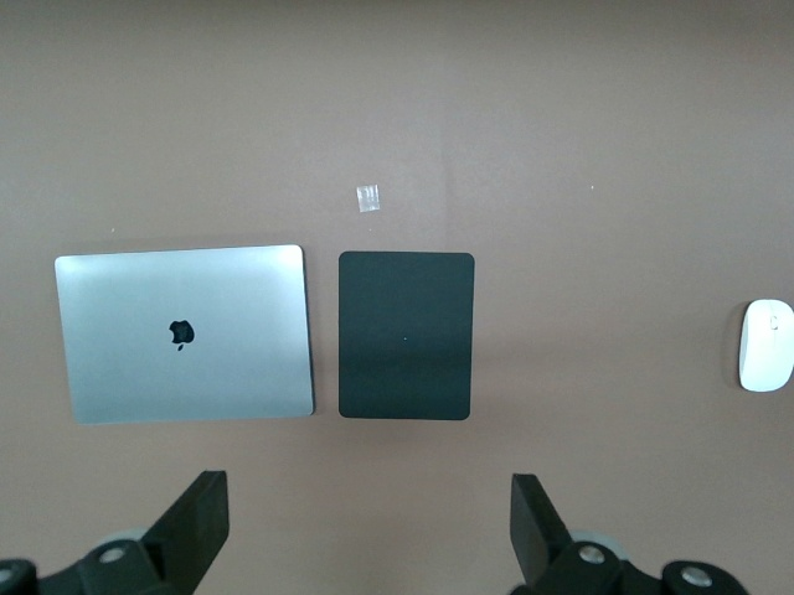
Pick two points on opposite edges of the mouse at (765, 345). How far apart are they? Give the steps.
True size ≈ 11.5 cm
Opposite edges: (765, 299), (765, 392)
Size in pixels = 392 − 299 = 93 px
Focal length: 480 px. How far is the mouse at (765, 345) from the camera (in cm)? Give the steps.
Depth = focal length × true size ÷ size in pixels = 480 × 11.5 ÷ 93 = 59.4 cm
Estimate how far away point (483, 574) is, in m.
0.623
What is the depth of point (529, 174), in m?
0.567
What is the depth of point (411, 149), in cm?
56.7
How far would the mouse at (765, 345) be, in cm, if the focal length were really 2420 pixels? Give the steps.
Depth = focal length × true size ÷ size in pixels = 2420 × 11.5 ÷ 93 = 299.2 cm
